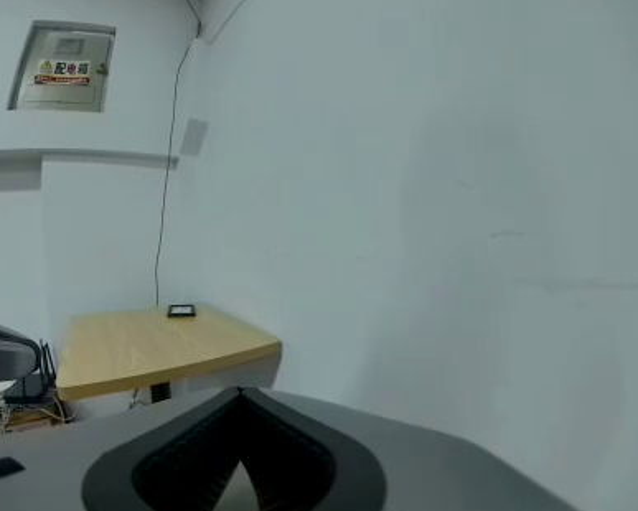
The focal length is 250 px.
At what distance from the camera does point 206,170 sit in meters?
1.06

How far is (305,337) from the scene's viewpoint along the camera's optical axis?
2.368 feet

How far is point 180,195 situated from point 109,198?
15.08 inches

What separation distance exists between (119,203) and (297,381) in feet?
3.78

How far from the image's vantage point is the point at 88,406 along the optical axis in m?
0.81

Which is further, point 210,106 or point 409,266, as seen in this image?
point 210,106

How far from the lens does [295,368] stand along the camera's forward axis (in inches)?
29.57

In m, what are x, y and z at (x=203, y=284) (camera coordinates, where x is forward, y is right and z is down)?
(1.121, -0.561, 0.145)

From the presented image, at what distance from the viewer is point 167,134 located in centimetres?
108.3

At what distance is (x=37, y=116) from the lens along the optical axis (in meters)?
0.57

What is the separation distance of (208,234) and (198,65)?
3.286ft

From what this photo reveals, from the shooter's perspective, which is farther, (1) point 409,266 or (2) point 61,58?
(2) point 61,58

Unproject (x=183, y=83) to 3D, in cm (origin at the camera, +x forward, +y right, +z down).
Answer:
(111.6, -71.6, -101.8)

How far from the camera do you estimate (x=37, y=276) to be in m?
0.69

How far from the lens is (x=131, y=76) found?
902 mm

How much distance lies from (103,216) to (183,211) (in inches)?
16.76

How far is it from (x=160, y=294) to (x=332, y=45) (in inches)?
51.80

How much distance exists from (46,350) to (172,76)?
1619mm

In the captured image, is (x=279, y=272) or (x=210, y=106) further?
(x=210, y=106)

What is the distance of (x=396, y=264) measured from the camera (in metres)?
0.54

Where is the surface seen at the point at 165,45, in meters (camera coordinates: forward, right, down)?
(1.021, -0.814, -1.283)
